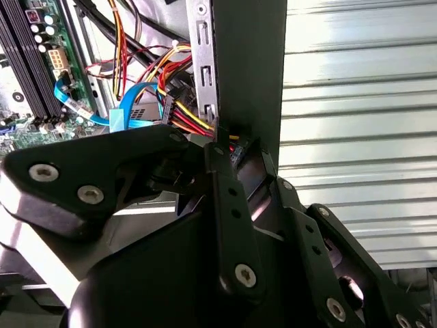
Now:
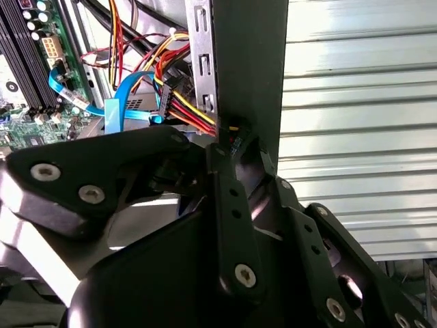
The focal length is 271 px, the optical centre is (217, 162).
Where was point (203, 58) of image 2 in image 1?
[205, 69]
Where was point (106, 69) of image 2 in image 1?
[110, 80]
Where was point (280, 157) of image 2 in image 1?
[281, 165]
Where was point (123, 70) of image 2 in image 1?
[127, 80]
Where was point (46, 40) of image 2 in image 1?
[53, 52]
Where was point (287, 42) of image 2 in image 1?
[286, 52]
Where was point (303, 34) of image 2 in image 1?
[303, 45]
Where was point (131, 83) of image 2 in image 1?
[135, 94]
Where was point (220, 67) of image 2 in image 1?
[221, 77]
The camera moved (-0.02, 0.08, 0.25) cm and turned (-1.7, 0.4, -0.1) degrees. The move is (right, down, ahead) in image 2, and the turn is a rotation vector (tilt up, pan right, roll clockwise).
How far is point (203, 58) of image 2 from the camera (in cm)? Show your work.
Match in image 1: (205, 69)
Lens distortion: small
With the camera's turn undone = (205, 69) rotated by (1.7, -0.4, 0.1) degrees = (203, 60)
Parallax in y = 60 - 58 = 2 px, too small to triangulate
Depth by eye: about 14.2 cm
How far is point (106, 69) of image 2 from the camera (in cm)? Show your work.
Match in image 1: (110, 80)
Lens distortion: small
With the camera's turn undone = (110, 80) rotated by (1.7, -0.4, 0.1) degrees = (107, 71)
Parallax in y = 71 - 69 = 2 px, too small to triangulate
Depth by eye: about 30.1 cm
